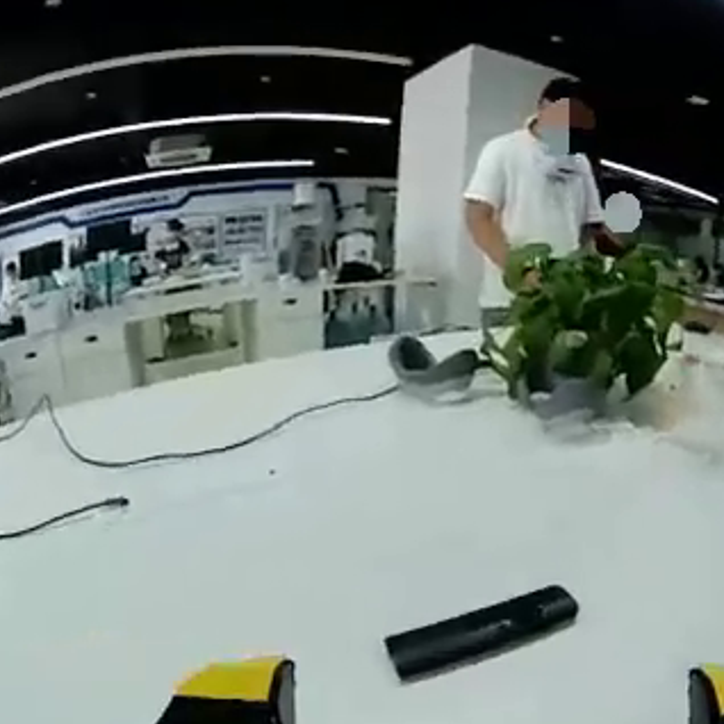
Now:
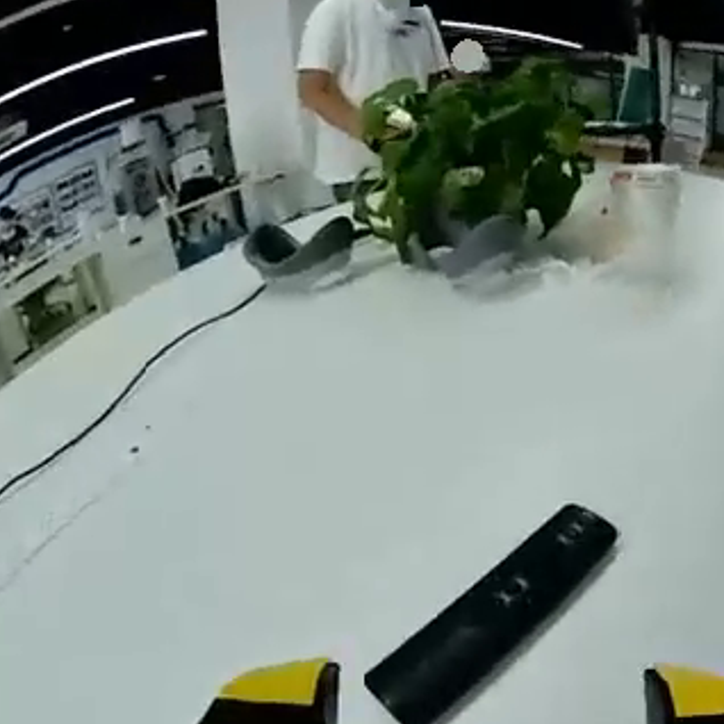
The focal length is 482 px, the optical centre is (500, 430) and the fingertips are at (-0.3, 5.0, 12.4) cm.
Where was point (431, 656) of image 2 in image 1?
[432, 641]
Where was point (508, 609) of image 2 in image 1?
[491, 631]
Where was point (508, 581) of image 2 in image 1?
[495, 617]
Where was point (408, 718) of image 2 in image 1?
[402, 669]
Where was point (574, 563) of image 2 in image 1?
[543, 619]
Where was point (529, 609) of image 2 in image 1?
[502, 634]
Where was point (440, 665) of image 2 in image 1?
[434, 647]
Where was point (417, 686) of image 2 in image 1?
[418, 655]
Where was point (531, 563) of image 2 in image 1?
[513, 611]
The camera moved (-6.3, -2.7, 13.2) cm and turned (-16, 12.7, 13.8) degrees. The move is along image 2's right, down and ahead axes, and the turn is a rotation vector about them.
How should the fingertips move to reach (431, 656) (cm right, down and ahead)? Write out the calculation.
Match in image 1: (432, 641)
Lens distortion: large, but it mostly cancels out here
Without the rotation = (432, 641) rotated by (16, -12.7, -13.8) degrees = (365, 523)
Disparity in y = 523 - 656 = -133 px
Pixels from centre = 523 - 430 = 93 px
Depth = (focal length * move down - pixels from centre * move ahead) / disparity = (482 * (-2.7) - 93 * 13.2) / (-133) = (-1301.4 - 1227.6) / (-133) = -2529 / (-133) = 19.0 cm
Right of the camera ~ -3.0 cm
Down from the camera ~ 9.7 cm
Offset = (right, down, depth) - fingertips = (-3.0, 9.7, 19.0) - (-0.3, 5.0, 12.4) = (-2.7, 4.7, 6.6) cm
Would closing now pinch that exact spot? no
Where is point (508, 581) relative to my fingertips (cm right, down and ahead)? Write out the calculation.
Match in image 1: (495, 617)
Lens distortion: too large to triangulate
Estimated depth ~ 22.7 cm
Right of the camera ~ 0.4 cm
Down from the camera ~ 7.3 cm
Offset = (right, down, depth) - fingertips = (0.4, 7.3, 22.7) - (-0.3, 5.0, 12.4) = (0.7, 2.3, 10.3) cm
Would closing now pinch that exact spot? no
